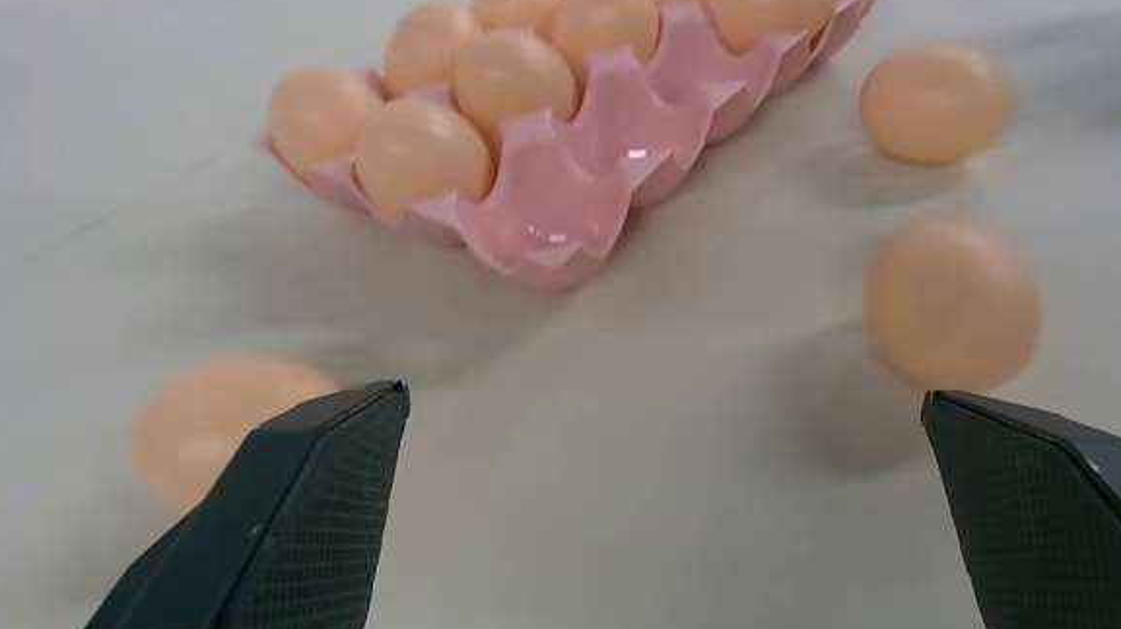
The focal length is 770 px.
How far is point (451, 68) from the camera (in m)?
0.253
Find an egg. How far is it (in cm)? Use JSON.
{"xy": [935, 101], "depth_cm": 23.7}
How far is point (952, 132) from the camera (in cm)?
24.2
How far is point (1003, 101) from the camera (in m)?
0.237
